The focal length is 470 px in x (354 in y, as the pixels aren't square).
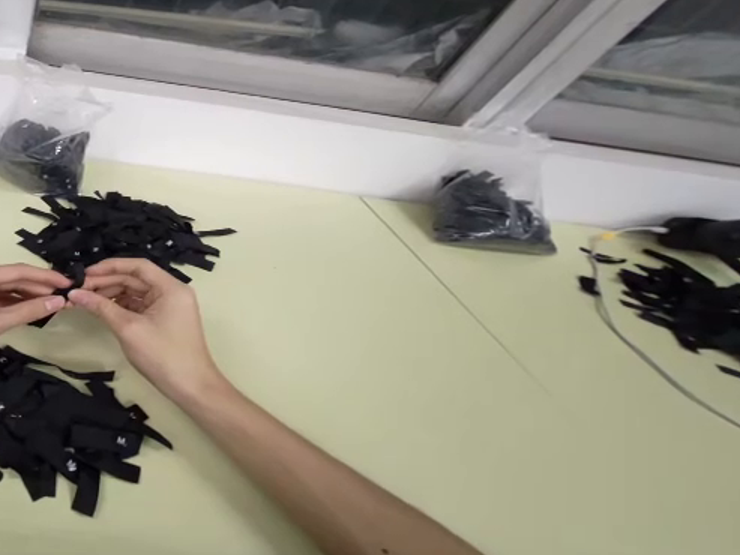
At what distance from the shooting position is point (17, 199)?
17.67 inches

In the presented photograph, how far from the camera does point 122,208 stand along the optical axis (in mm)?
512

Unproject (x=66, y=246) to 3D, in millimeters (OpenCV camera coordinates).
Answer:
(-266, -24, 430)

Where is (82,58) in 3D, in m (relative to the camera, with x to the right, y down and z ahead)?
(-0.327, -0.393, 0.536)

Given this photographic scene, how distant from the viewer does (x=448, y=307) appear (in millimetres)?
691

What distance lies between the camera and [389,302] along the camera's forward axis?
2.123 ft

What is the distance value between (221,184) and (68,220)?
29.6 cm

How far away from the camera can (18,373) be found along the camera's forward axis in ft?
1.05

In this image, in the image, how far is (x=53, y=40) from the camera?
0.50 metres

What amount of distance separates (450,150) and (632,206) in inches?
15.03

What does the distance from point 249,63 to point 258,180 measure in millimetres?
237

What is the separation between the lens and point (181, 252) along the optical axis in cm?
50.9

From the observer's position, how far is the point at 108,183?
0.57m

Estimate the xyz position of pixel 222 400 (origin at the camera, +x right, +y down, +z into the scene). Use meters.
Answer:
(-0.085, 0.112, 0.347)

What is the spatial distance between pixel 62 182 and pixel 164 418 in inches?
13.46

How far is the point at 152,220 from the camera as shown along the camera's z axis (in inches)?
20.23
